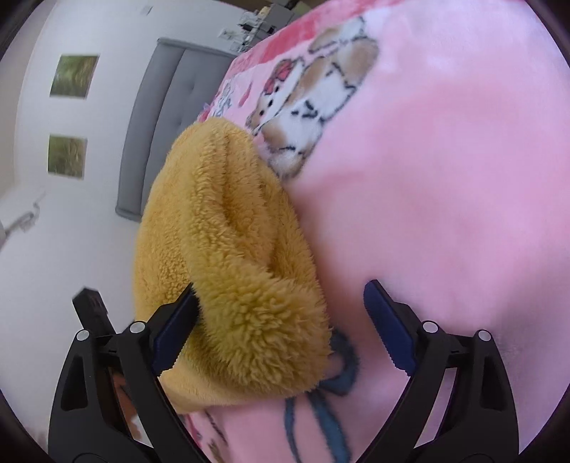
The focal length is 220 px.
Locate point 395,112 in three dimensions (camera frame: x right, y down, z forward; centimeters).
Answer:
(6.3, -6.3, 9.9)

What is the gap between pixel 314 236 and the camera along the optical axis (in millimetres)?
148

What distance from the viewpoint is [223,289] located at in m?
0.088

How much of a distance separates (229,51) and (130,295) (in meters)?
1.763

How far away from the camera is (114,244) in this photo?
1301 millimetres

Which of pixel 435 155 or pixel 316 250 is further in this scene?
pixel 316 250

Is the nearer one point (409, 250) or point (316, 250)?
point (409, 250)

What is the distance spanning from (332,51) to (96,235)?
1866mm

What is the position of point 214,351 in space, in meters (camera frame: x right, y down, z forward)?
(-0.031, 0.058, 0.086)

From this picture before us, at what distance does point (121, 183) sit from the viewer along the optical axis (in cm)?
148.6

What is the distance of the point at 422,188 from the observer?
0.084 meters

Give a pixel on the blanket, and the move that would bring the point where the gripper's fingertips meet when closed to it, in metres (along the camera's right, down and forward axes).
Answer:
(445, 178), offset (0.069, -0.057, -0.055)

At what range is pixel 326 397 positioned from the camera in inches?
4.24

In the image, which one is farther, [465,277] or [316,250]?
[316,250]

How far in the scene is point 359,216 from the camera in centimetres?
11.7

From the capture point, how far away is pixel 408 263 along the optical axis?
86 mm

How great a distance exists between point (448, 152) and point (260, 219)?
10.7 cm
